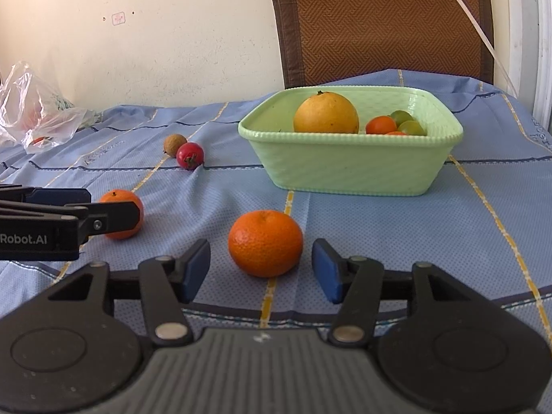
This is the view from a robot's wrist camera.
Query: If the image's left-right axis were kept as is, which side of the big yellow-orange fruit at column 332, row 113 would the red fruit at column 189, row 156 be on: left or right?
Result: Left
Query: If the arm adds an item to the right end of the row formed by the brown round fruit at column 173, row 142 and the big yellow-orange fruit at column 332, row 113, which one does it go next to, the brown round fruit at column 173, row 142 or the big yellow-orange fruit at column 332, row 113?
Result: The big yellow-orange fruit
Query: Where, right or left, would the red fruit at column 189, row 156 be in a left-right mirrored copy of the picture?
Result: Right
